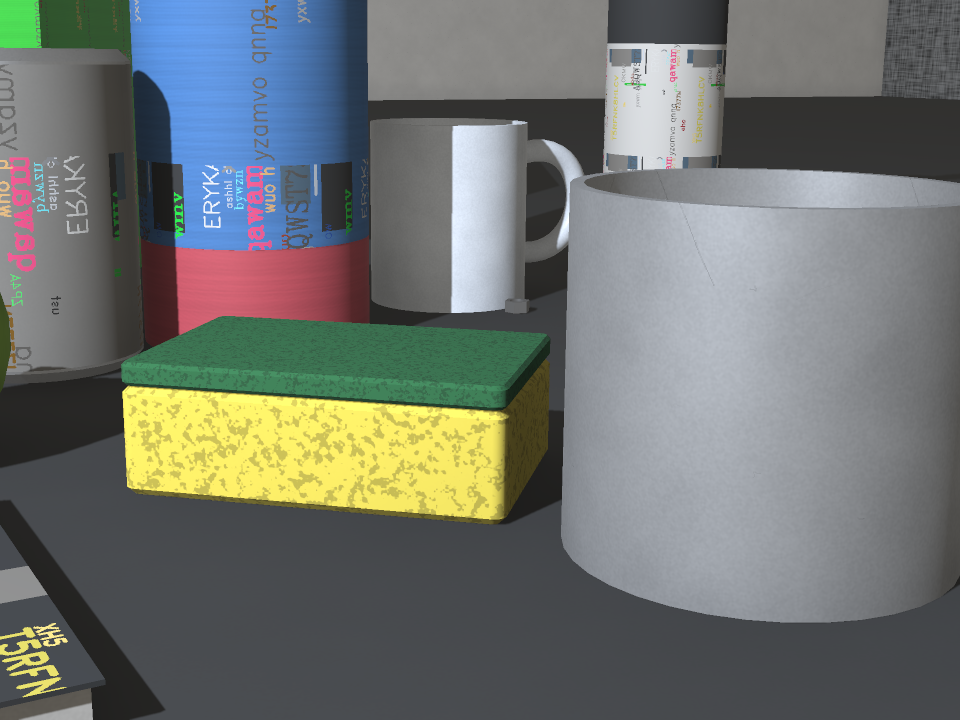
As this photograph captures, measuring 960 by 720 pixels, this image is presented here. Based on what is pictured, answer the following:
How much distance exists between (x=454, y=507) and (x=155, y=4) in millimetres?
245

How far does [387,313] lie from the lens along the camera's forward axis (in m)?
0.579

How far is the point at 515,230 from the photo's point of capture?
0.590 metres

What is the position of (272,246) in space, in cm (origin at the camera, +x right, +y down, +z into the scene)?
(-7.5, -4.1, 48.4)

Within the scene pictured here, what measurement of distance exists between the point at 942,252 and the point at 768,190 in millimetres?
81

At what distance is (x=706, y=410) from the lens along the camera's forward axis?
0.865 feet

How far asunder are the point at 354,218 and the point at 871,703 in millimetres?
315

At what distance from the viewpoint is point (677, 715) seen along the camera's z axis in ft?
0.756

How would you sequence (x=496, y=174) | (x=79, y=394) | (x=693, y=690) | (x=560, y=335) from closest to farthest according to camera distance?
(x=693, y=690) → (x=79, y=394) → (x=560, y=335) → (x=496, y=174)

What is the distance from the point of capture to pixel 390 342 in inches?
14.12

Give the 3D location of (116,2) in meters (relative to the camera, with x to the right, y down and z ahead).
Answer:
(-0.172, -0.169, 0.634)

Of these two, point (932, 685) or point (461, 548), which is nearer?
point (932, 685)

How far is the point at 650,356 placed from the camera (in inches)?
10.57

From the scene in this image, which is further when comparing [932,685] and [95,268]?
[95,268]

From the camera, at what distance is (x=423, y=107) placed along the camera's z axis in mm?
2662

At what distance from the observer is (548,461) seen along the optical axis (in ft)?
1.222

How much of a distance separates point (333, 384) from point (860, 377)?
0.125 meters
